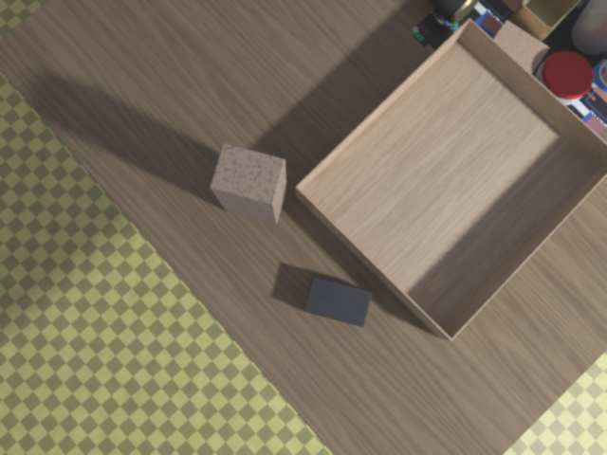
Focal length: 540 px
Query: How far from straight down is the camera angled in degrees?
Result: 8
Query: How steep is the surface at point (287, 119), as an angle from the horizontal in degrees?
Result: 0
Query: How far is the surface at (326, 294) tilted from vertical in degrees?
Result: 90
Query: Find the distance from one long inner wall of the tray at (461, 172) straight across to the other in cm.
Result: 31.8
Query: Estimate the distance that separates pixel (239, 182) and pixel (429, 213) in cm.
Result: 34.0
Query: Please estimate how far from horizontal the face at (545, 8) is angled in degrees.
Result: 0
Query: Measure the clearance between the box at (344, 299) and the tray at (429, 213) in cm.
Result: 2.7
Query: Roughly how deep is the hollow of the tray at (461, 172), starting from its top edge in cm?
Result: 6.1
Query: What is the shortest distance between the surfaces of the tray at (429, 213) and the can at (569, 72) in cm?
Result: 2.1
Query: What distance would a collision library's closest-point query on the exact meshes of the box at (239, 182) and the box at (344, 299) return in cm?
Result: 10.1
